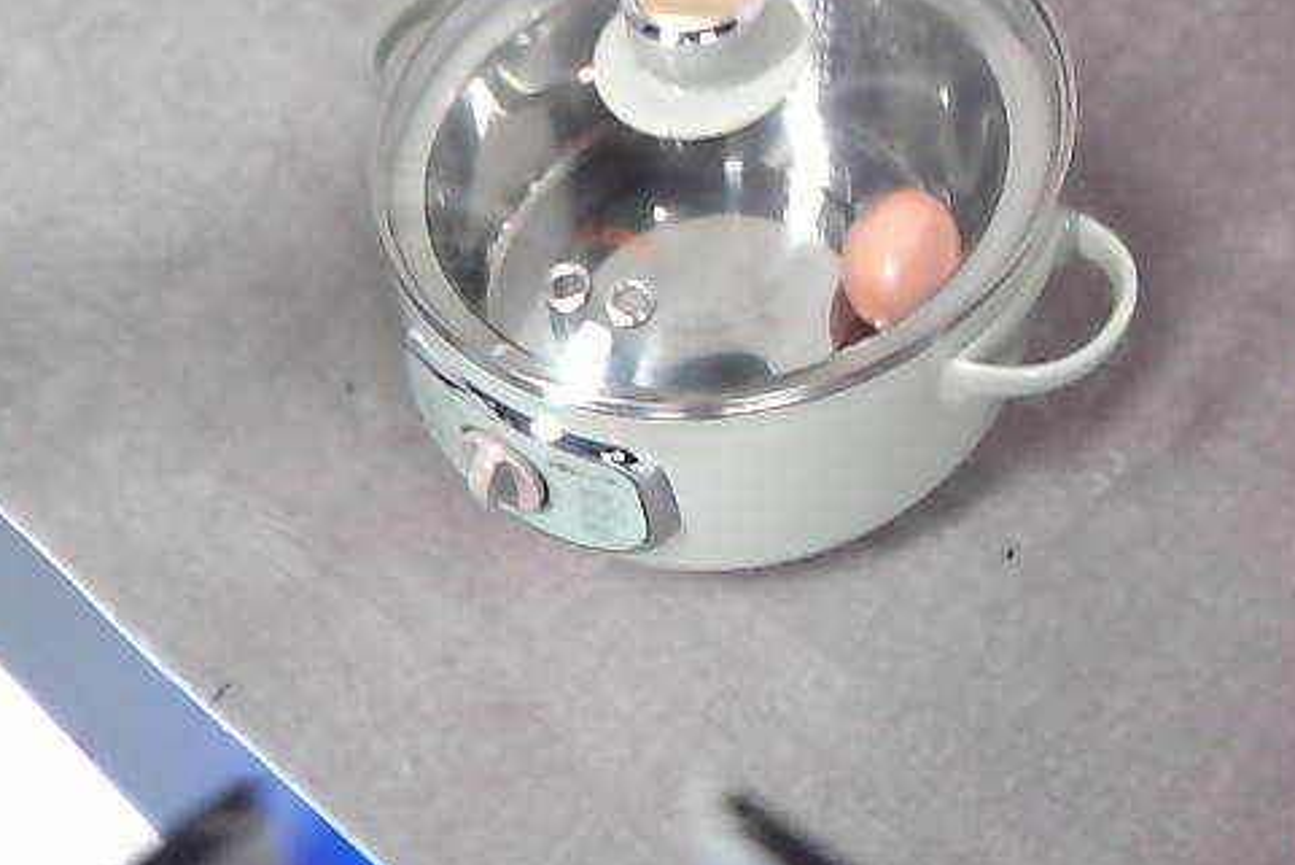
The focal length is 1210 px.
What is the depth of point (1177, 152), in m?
0.535
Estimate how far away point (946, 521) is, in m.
0.488
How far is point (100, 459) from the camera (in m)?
0.586
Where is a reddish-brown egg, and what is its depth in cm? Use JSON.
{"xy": [903, 257], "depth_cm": 45.2}
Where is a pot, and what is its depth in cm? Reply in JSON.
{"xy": [760, 510], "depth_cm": 42.5}
